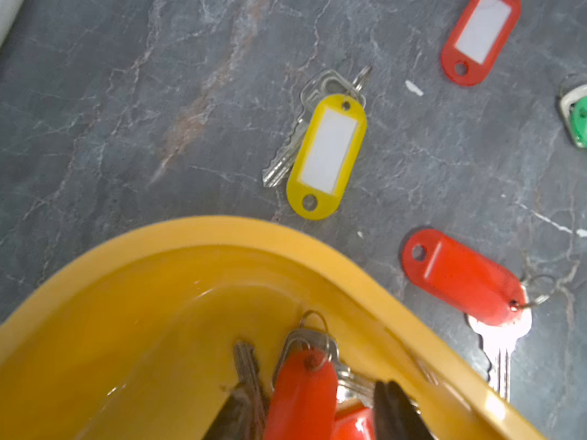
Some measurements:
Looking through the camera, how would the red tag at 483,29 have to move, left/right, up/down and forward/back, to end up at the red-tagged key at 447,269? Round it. 2 centimetres left, 9 centimetres down, 2 centimetres back
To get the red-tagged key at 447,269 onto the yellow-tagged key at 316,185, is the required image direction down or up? up
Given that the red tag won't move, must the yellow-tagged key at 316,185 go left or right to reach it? right
